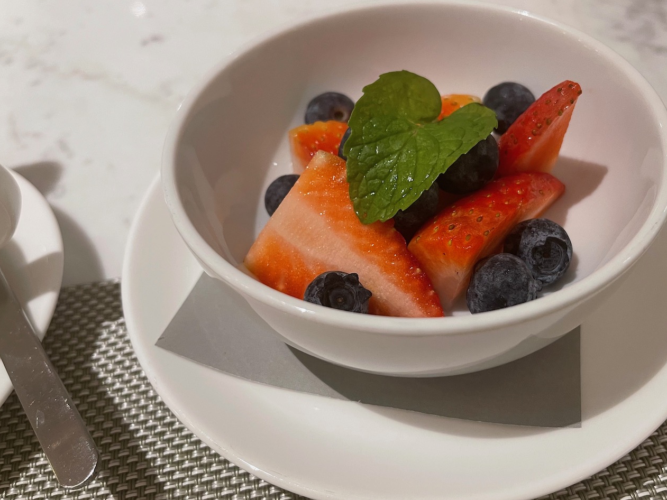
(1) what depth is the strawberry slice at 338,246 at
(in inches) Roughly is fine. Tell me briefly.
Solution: Estimated at 7 inches.
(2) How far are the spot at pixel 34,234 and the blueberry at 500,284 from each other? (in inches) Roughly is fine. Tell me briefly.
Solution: Close to 5 inches.
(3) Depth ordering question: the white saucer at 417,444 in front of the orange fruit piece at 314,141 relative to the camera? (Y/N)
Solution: Y
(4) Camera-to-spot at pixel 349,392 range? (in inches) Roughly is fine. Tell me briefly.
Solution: It's about 7 inches away.
